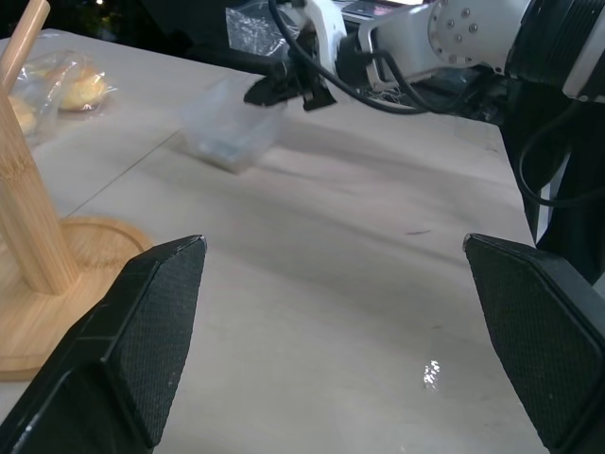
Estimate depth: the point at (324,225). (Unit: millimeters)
339 mm
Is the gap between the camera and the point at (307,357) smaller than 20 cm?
no
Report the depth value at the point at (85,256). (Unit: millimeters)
269 mm
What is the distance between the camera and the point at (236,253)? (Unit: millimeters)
304 mm
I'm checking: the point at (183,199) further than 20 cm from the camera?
yes
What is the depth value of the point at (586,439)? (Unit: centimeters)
6.2 cm
